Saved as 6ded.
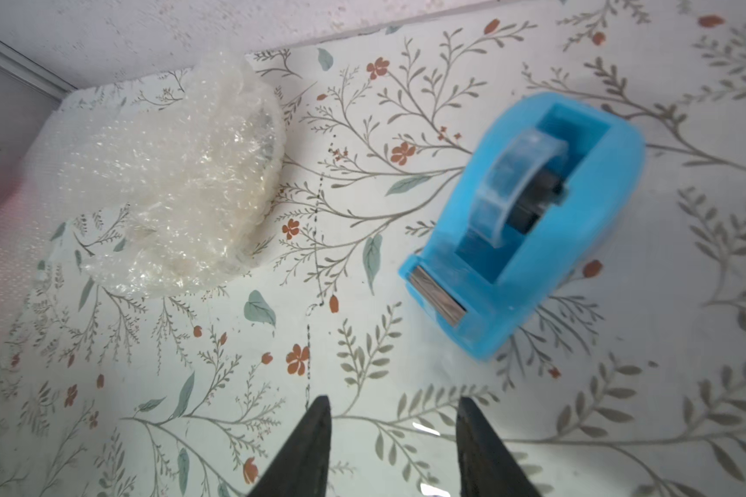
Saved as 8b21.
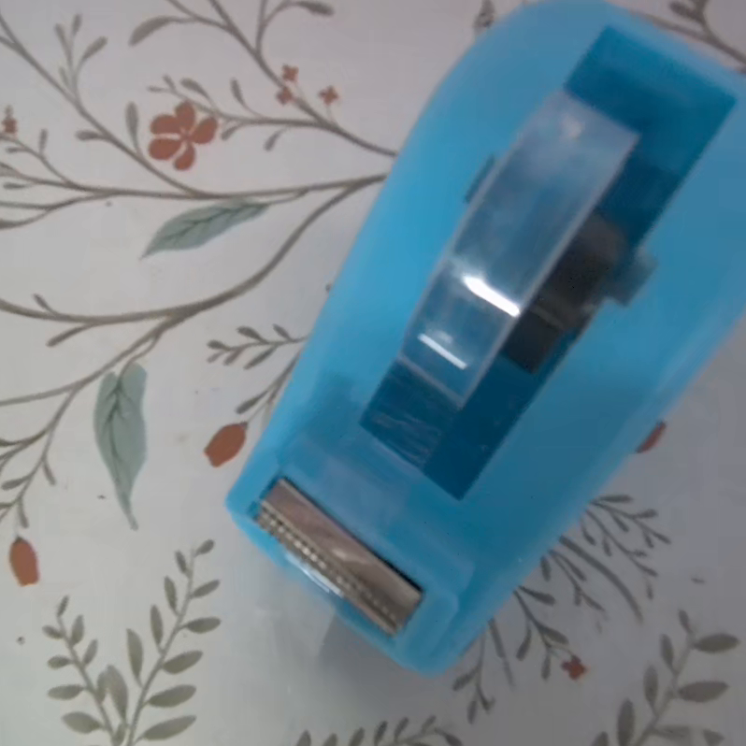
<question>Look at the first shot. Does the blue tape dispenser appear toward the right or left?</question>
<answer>Right</answer>
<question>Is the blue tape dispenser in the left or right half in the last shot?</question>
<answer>Right</answer>
